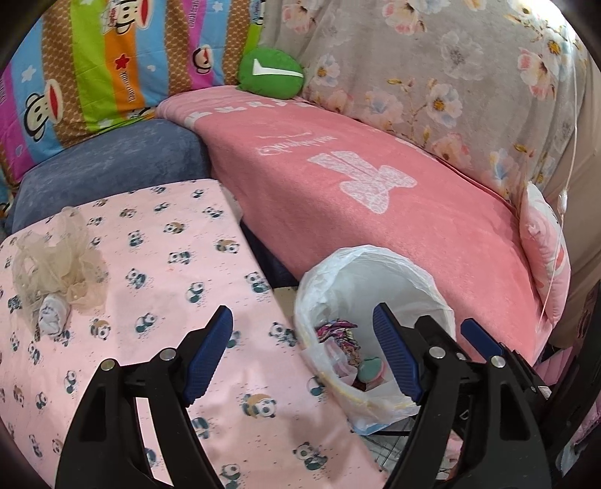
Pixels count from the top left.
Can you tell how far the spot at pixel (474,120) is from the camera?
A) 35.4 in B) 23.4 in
B
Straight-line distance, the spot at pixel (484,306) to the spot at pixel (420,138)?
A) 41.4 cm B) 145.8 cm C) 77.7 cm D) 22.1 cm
C
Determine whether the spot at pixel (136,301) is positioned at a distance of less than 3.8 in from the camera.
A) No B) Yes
A
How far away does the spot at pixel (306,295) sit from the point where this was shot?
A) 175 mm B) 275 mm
B
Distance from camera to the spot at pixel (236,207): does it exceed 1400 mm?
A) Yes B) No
B
